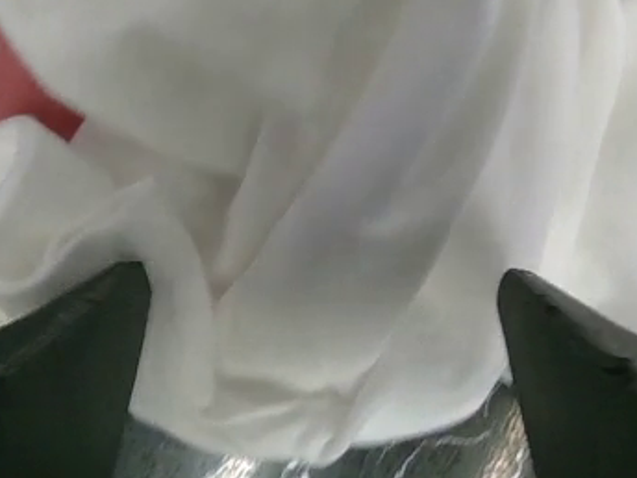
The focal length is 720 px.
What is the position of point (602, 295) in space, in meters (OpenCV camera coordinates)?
(0.071, 0.014, 0.179)

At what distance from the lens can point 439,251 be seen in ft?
0.467

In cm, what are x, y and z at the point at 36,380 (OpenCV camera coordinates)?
(-3.7, 1.8, 9.5)

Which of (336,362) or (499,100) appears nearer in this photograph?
(499,100)

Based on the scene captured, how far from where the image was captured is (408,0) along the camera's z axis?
0.383ft

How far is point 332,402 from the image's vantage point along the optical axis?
16.6 cm

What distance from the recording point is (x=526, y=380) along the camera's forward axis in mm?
134

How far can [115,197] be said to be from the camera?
143mm

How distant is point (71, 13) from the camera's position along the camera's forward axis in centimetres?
12.9

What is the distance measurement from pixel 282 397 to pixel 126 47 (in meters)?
0.084

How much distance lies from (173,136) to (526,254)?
2.97 inches

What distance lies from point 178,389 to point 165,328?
1.6 cm

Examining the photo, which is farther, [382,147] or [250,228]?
[250,228]

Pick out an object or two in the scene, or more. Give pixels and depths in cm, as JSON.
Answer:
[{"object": "white t-shirt", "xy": [295, 113], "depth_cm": 13.5}]

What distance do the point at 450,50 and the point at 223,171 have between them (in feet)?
0.175

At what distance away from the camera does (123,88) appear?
5.29 inches

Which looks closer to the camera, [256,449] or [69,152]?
[69,152]

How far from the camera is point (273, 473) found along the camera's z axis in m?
0.324
